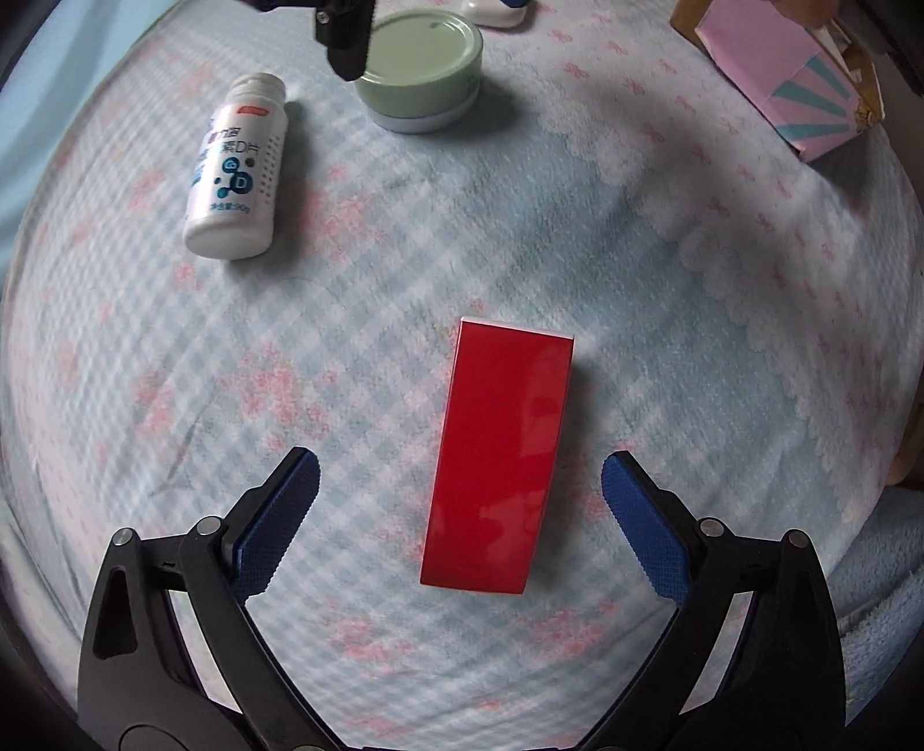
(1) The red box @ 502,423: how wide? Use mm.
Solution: I'd estimate 40 millimetres.
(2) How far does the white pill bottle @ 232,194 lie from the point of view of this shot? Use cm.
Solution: Close to 12.4 centimetres.
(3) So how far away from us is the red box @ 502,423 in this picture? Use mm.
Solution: That's 119 millimetres.
